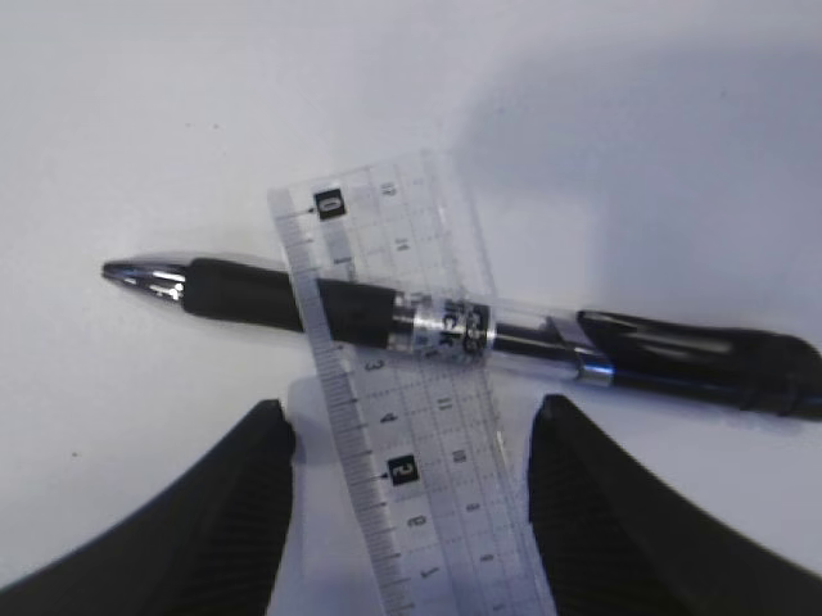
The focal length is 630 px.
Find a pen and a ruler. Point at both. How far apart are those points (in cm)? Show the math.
Pen: at (735, 366), depth ≈ 11.8 cm
Ruler: at (418, 436), depth ≈ 12.5 cm
Offset across the image ≈ 6.1 cm
Depth offset = 12.5 - 11.8 = 0.7 cm
Distance = √(offset across the image² + depth offset²) = √(6.1² + 0.7²) = 6.1 cm
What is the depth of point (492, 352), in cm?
11.8
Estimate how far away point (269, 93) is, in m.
0.123
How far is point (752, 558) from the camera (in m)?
0.069
